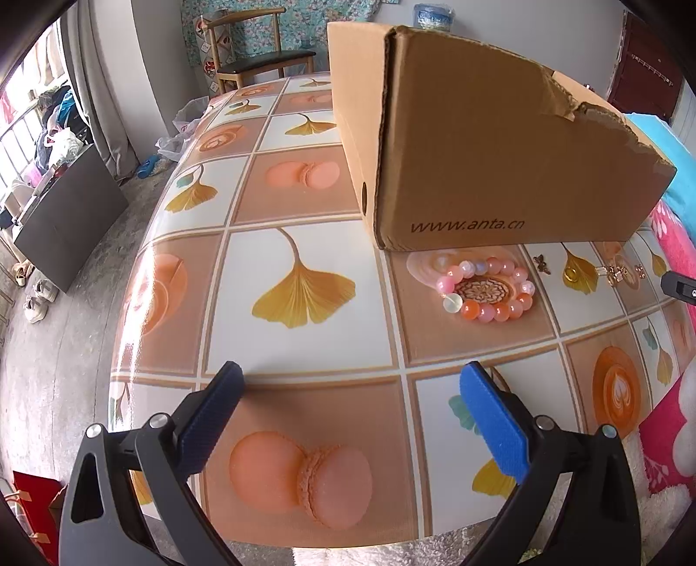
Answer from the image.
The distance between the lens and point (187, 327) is 5.0 inches.
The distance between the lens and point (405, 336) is 4.9 inches.
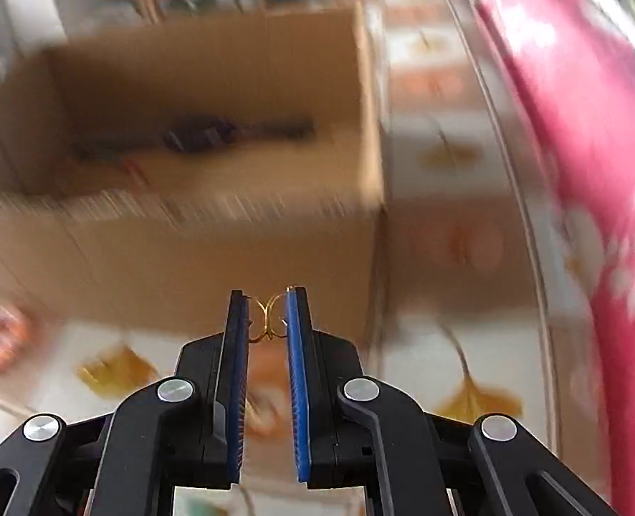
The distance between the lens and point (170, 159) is 14.1 inches.
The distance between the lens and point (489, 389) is 8.4 inches.
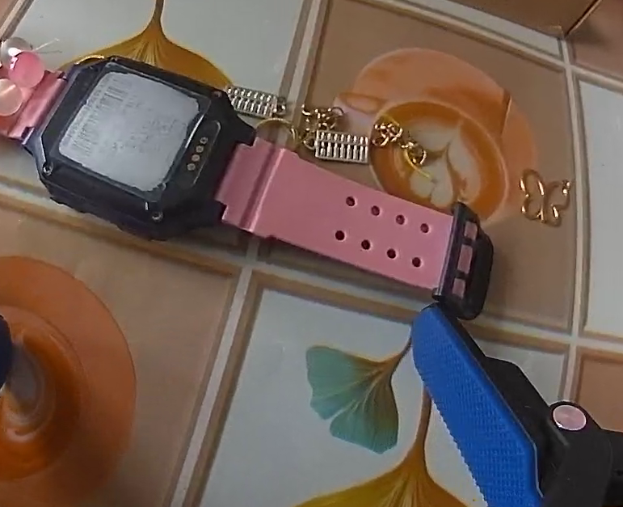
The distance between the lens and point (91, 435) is 4.3 inches.
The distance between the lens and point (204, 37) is 5.8 inches.
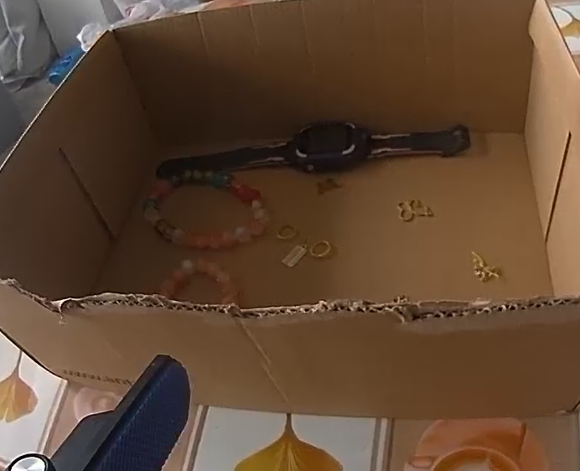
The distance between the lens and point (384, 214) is 12.7 inches.
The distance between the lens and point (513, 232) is 11.5 inches.
